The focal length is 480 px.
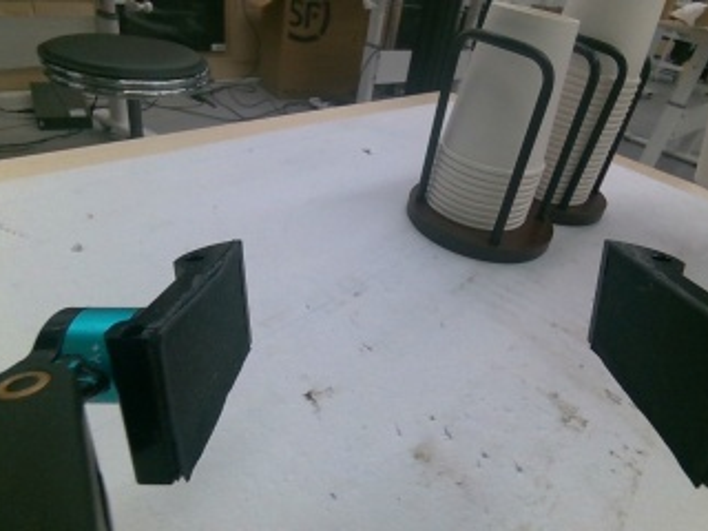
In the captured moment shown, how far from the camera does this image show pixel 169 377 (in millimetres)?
70

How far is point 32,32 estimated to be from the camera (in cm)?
161.6

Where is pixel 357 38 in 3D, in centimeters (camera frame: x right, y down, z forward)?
(2.1, -118.8, 249.9)

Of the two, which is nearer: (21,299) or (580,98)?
(21,299)

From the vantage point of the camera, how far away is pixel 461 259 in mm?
308

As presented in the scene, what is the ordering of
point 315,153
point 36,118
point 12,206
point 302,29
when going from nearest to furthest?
1. point 12,206
2. point 315,153
3. point 36,118
4. point 302,29

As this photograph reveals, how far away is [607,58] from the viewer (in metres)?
0.314

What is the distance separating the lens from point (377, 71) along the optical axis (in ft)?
7.146

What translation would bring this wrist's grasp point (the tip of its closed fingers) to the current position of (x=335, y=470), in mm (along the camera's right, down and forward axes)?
(-23, 68, 61)

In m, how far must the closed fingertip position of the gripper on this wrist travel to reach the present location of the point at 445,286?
0.173

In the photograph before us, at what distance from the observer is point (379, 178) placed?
15.53 inches

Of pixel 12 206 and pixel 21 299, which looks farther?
pixel 12 206

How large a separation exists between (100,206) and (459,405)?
23.8 centimetres

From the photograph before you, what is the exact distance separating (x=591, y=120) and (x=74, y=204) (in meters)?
0.350

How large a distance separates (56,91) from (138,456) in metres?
2.239

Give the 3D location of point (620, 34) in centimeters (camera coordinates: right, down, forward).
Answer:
(17.9, -15.5, 30.9)

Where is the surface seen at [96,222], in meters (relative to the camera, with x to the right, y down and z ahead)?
(-0.148, -0.025, 0.282)

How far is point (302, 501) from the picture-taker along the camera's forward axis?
0.162 metres

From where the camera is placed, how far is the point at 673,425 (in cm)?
7.7

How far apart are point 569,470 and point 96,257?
9.67 inches

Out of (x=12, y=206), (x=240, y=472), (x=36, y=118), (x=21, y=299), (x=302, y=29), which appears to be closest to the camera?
(x=240, y=472)

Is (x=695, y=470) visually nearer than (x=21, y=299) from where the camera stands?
Yes

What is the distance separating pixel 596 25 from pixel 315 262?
0.247 meters

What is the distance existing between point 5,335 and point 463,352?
0.201 m

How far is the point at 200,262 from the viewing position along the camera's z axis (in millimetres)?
92

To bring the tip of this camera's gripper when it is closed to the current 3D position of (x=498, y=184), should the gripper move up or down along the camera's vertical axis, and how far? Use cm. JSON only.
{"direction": "up", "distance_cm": 5.8}

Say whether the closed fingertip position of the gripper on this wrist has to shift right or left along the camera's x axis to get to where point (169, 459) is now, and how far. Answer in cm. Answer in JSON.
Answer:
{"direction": "left", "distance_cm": 4.3}
